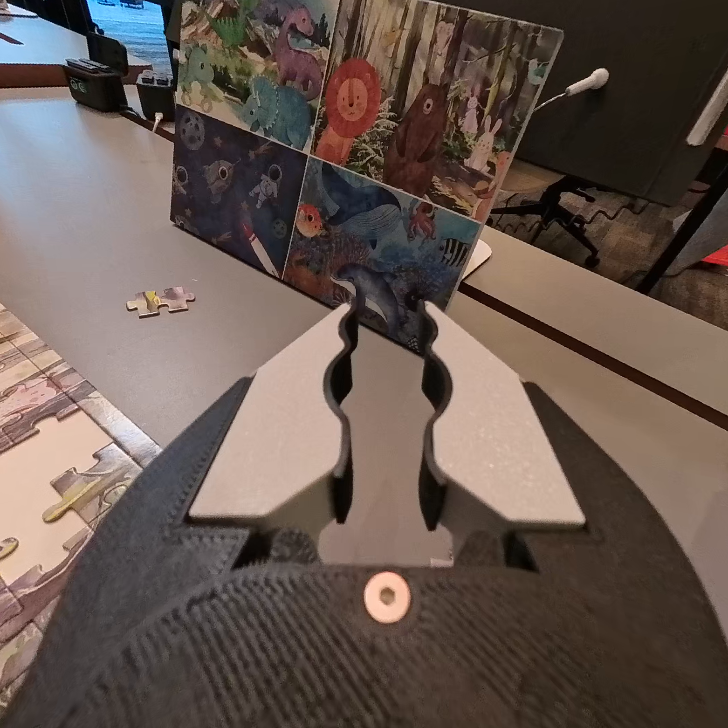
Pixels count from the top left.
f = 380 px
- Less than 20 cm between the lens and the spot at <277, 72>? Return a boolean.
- False
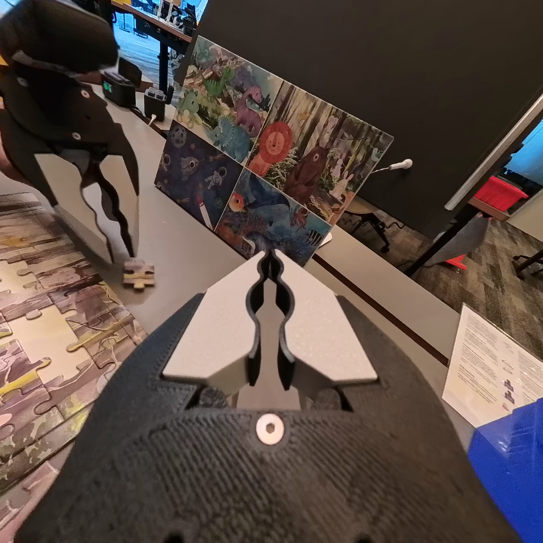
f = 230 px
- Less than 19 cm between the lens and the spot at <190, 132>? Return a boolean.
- False
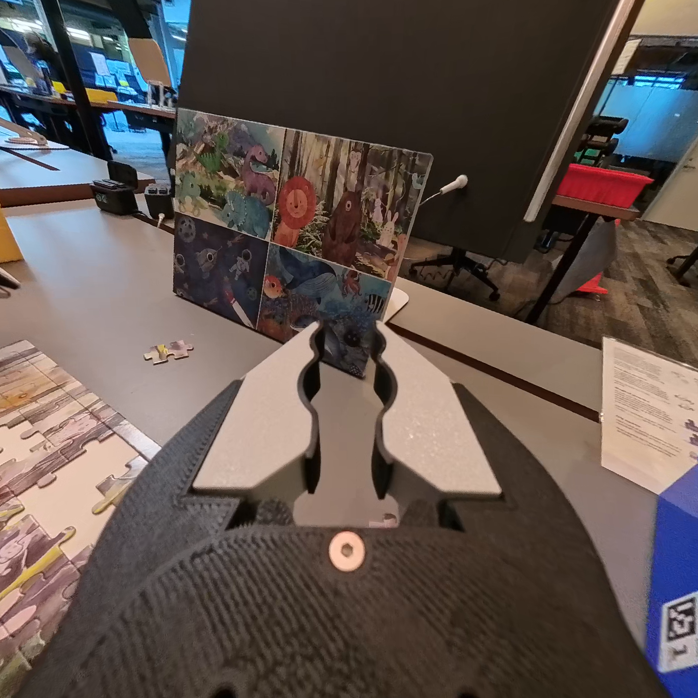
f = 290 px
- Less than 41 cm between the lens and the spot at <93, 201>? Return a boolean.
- False
